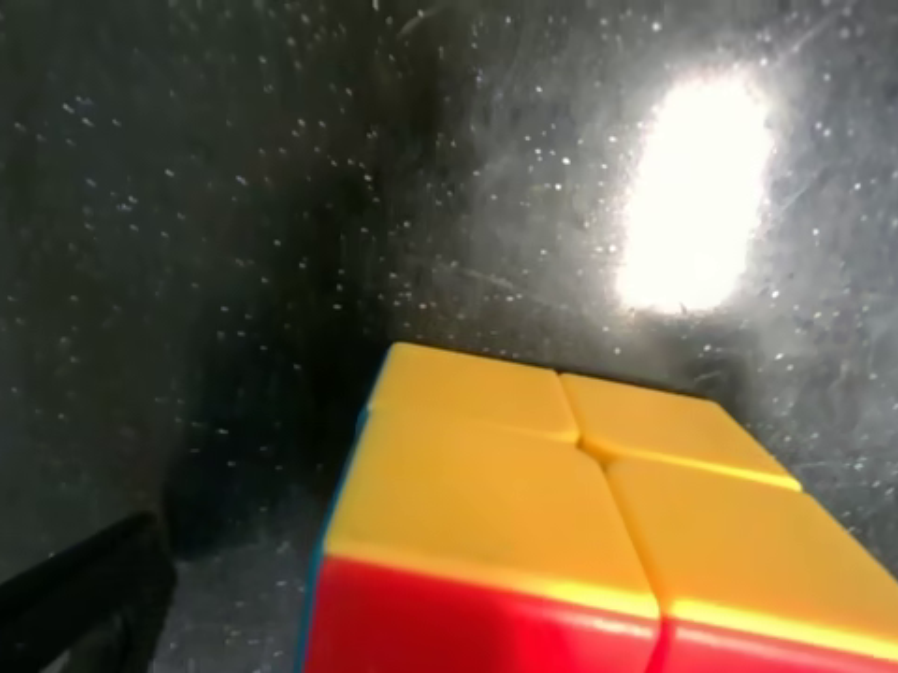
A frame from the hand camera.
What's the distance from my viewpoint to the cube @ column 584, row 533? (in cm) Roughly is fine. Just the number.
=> 6
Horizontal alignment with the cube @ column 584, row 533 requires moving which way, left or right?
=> right
